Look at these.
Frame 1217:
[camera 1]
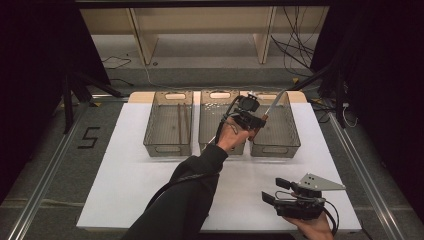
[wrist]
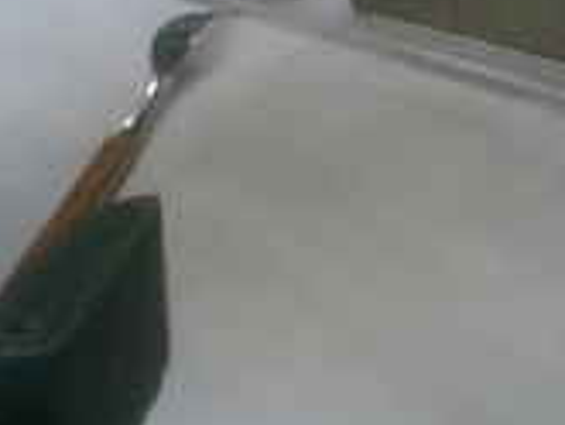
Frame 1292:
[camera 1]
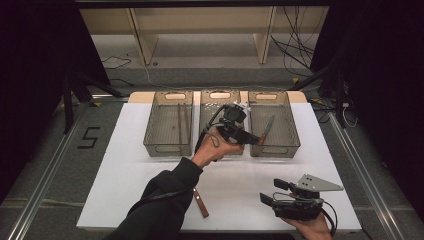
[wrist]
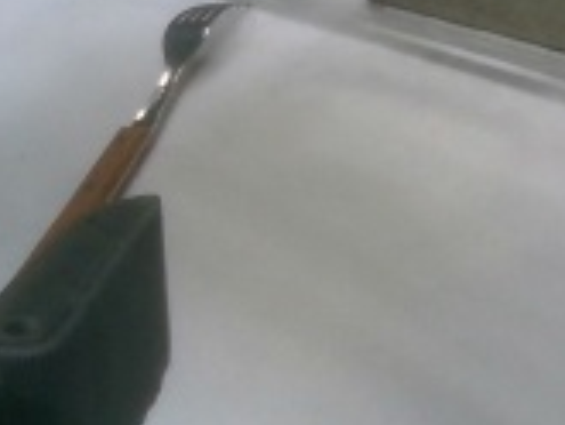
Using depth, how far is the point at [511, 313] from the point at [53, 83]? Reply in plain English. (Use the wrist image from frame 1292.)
The distance is about 10.3 inches.
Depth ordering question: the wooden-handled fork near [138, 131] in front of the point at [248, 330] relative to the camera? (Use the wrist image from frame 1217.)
No
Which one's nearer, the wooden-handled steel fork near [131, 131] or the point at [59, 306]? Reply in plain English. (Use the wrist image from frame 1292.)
The point at [59, 306] is the nearer one.
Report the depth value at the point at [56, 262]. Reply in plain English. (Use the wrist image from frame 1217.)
I'd say 3.3 inches.
